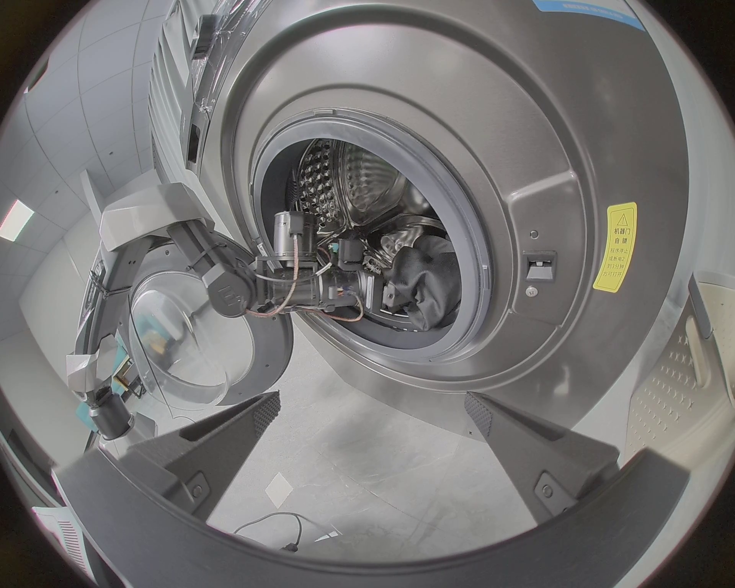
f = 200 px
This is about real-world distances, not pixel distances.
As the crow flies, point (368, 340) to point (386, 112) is 308 mm.
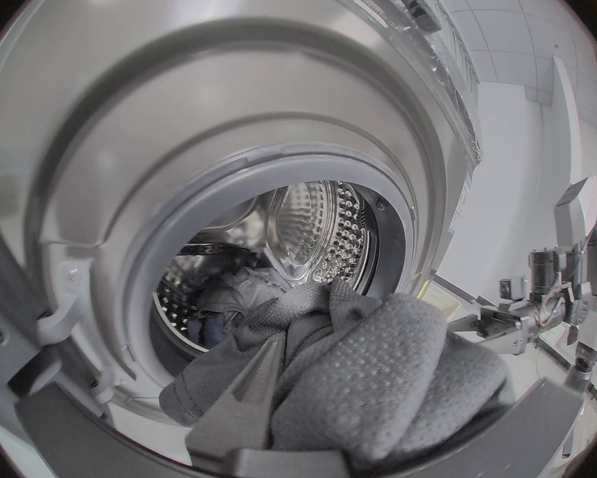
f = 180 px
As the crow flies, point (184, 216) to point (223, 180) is 25 mm.
